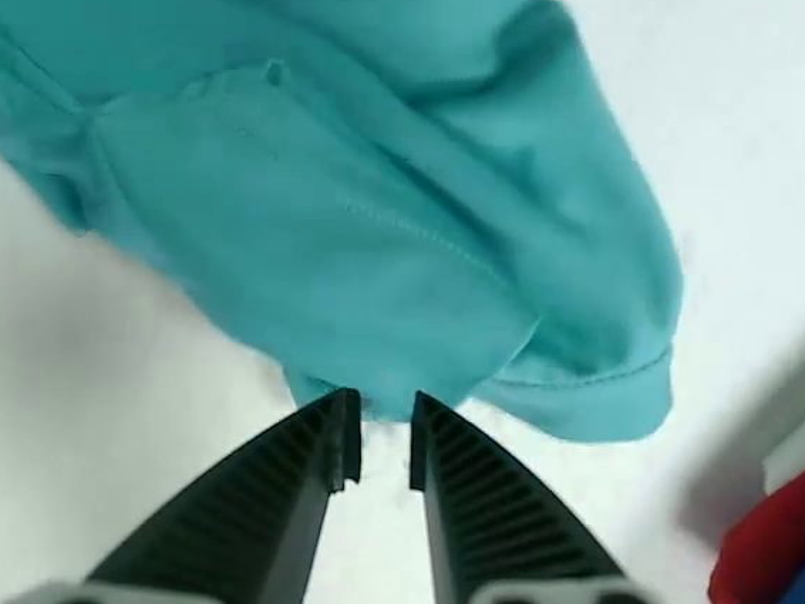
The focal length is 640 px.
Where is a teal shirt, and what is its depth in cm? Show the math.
Location: (353, 193)
Edges: (53, 211), (659, 211)
Size in the image = 659 − 53 = 606 px
Real size ≈ 20.3 cm
Depth = focal length × real size ÷ size in the image = 640 × 20.3 ÷ 606 = 21.4 cm
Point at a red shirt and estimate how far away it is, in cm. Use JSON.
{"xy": [767, 547], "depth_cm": 21.7}
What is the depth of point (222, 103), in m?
0.202
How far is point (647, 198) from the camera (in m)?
0.216
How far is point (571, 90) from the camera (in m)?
0.204
